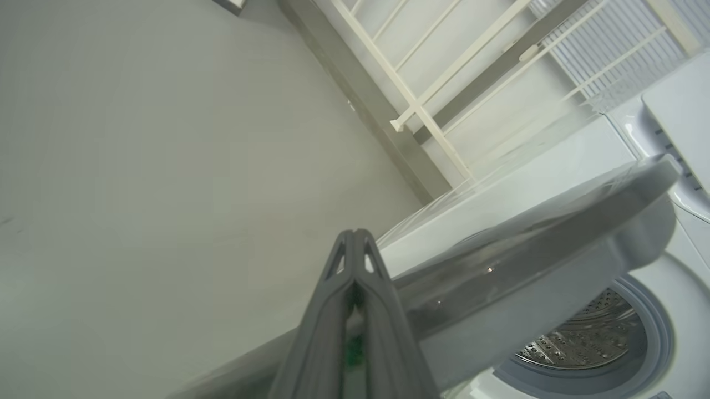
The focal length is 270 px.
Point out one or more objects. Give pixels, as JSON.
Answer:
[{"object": "cream railing", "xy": [421, 111]}]

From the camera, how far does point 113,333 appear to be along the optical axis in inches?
16.31
